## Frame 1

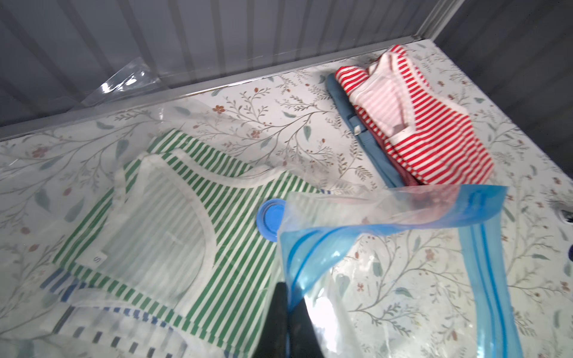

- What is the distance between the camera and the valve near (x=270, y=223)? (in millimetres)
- Approximately 260 millimetres.
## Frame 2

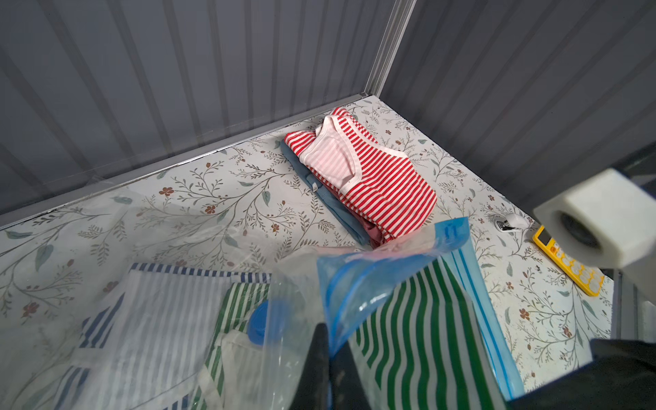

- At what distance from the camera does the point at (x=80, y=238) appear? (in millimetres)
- Approximately 301 millimetres.
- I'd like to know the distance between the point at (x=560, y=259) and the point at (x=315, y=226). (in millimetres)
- Approximately 503 millimetres.
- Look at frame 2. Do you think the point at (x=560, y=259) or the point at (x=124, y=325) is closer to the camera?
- The point at (x=124, y=325).
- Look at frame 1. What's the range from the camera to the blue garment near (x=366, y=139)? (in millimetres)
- Approximately 343 millimetres.
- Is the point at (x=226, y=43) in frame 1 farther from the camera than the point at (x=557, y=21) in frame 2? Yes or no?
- No.
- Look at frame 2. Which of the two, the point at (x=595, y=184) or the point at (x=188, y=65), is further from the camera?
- The point at (x=188, y=65).
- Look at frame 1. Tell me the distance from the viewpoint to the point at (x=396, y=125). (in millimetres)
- Approximately 312 millimetres.
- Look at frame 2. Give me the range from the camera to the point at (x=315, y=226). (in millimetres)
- Approximately 394 millimetres.
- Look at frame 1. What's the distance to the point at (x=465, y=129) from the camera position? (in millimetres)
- Approximately 356 millimetres.
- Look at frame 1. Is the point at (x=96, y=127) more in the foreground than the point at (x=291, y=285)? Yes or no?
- No.
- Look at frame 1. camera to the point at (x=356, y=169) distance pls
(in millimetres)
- Approximately 336 millimetres.
